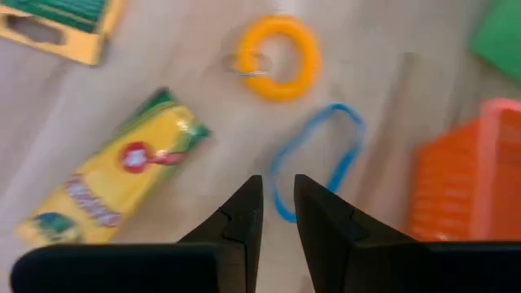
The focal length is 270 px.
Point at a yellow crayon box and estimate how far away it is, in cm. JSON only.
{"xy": [84, 212], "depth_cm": 12.0}
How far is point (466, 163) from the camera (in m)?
0.118
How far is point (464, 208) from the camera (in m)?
0.113
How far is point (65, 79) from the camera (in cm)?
14.7
